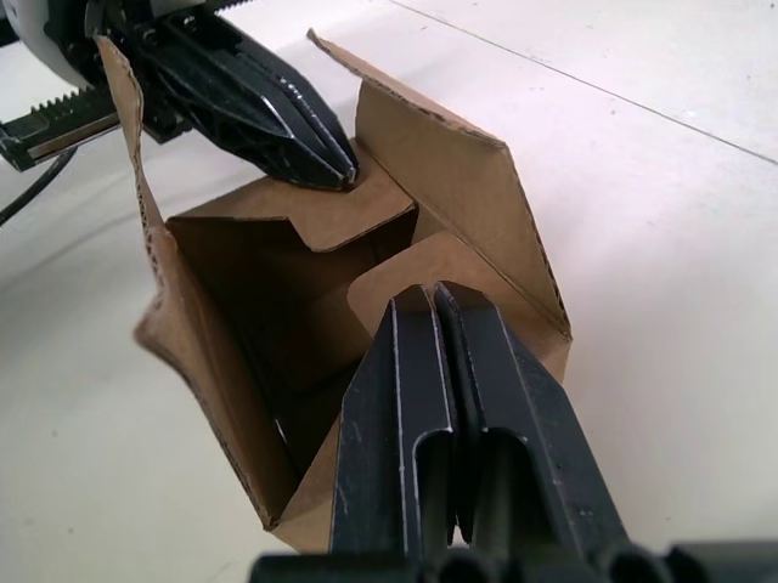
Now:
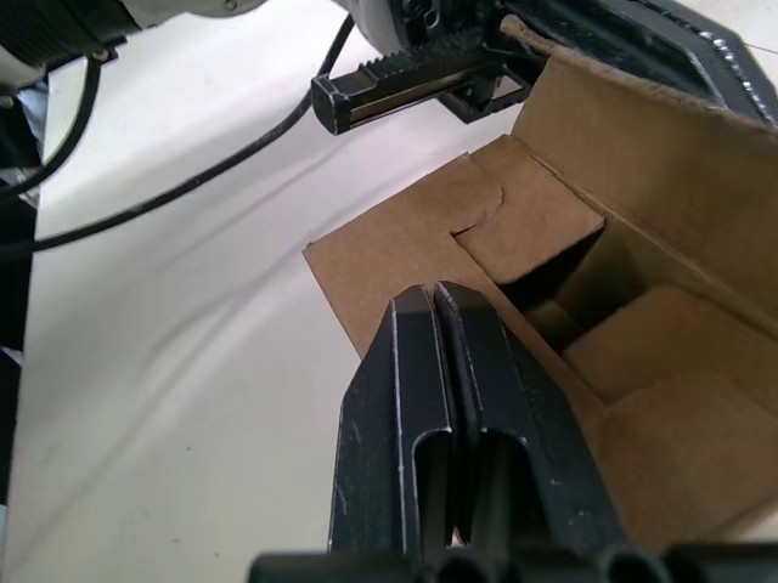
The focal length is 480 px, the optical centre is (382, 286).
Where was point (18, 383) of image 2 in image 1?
out of view
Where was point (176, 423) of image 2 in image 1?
[34, 406]
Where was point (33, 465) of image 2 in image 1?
out of view
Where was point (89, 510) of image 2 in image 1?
out of view
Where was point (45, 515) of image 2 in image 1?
out of view
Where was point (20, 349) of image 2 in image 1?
out of view
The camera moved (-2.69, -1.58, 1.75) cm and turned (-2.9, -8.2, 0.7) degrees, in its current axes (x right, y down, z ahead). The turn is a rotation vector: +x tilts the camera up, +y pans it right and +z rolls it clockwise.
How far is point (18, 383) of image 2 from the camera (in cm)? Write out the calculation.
Match in image 1: out of view, so can't triangulate
Estimated depth ≈ 24.3 cm
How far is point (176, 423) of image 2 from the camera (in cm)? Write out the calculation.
Match in image 1: (34, 406)
Lens distortion: small
Without the rotation = (34, 406) rotated by (2.9, 8.2, -0.7) degrees = (134, 375)
Shift in y = 375 - 423 = -48 px
Pixels from centre = 375 - 286 = 89 px
Depth = (focal length × move down - pixels from centre × move ahead) / shift = (480 × (-1.58) - 89 × 1.75) / (-48) = (-758.4 - 155.75) / (-48) = -914.15 / (-48) = 19.0 cm
